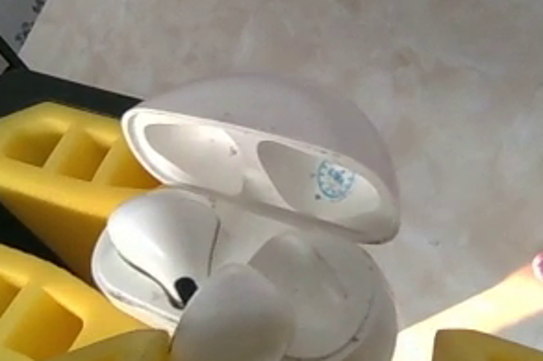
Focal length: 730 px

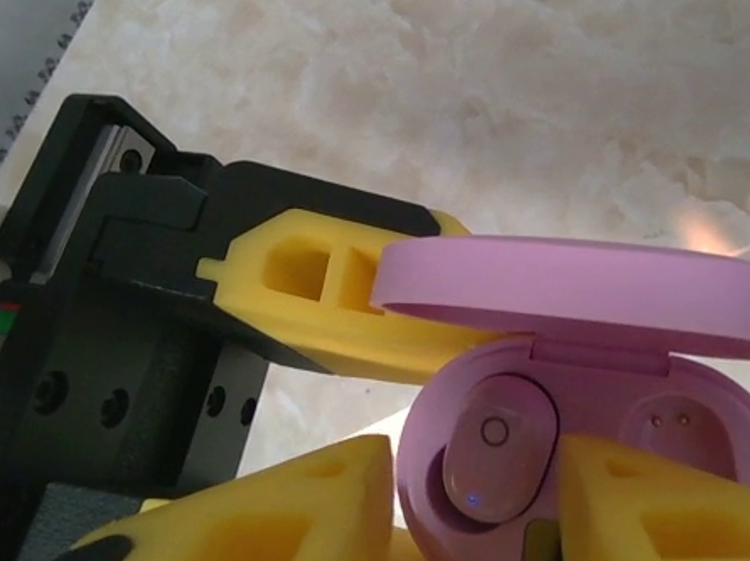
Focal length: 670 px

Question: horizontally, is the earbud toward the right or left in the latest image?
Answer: right

